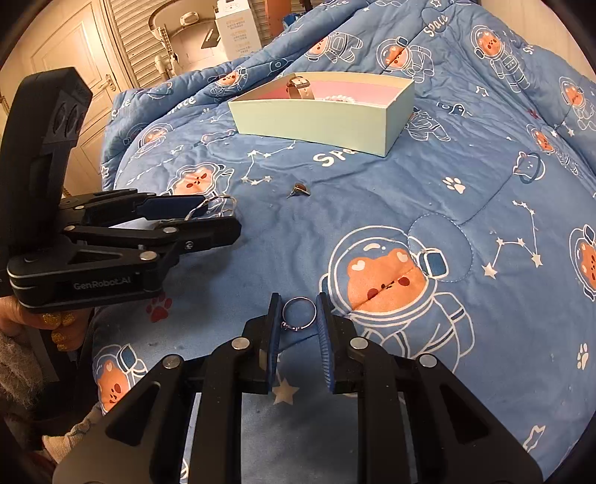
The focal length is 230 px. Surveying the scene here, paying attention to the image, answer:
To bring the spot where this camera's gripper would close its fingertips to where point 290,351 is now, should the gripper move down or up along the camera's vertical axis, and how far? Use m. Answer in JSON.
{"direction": "down", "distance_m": 0.020}

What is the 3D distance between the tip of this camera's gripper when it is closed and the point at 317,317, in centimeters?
1.6

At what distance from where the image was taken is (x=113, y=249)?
7.3 centimetres

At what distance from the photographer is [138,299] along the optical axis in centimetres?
7.7

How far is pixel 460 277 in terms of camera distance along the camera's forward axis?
11.3 cm

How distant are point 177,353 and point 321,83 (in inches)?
15.16

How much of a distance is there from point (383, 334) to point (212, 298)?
0.099 m

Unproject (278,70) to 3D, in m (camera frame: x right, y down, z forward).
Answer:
(-0.041, -0.357, 0.384)

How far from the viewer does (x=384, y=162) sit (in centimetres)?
18.6

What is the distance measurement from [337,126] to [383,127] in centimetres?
4.6

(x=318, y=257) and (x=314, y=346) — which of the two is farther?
(x=318, y=257)

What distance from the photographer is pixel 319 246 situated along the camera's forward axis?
0.145m

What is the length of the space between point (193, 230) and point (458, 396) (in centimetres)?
14.1

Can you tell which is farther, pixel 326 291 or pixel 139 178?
pixel 139 178

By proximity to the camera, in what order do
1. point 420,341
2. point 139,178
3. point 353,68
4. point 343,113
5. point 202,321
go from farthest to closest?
point 353,68 → point 139,178 → point 343,113 → point 202,321 → point 420,341

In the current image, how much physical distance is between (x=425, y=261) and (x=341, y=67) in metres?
0.384

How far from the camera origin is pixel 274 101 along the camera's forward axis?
0.691 feet

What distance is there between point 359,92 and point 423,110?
0.098m

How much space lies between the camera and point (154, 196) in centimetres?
15.0

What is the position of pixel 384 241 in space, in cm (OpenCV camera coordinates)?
(5.6, 0.1, 13.9)

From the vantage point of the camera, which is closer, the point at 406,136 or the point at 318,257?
the point at 318,257

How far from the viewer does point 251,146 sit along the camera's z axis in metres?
0.244

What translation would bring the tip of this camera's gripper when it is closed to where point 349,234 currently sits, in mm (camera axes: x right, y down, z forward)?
(33, -40, 17)

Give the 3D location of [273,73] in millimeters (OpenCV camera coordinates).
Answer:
(-51, -352, 388)

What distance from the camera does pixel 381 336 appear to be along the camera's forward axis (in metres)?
0.103

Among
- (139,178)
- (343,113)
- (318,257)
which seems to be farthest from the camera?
(139,178)

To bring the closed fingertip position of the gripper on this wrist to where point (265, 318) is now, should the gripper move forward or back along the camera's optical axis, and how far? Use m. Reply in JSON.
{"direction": "back", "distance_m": 0.030}
